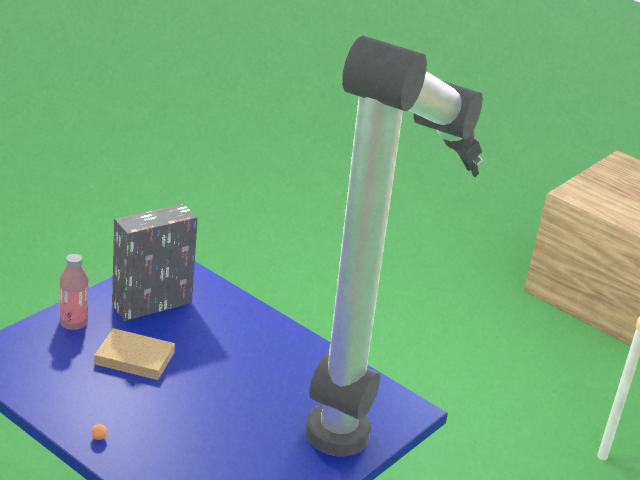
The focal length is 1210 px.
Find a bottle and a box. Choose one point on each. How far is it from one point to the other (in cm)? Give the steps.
Bottle: at (73, 294), depth ≈ 236.5 cm
Box: at (153, 261), depth ≈ 241.4 cm
Gap in the image plane ≈ 16.2 cm
Depth gap = 241.4 - 236.5 = 4.9 cm
Distance = √(gap in the image plane² + depth gap²) = √(16.2² + 4.9²) = 16.9 cm
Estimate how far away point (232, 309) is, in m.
2.528
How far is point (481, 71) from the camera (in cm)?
544.0
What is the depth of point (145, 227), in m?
2.368
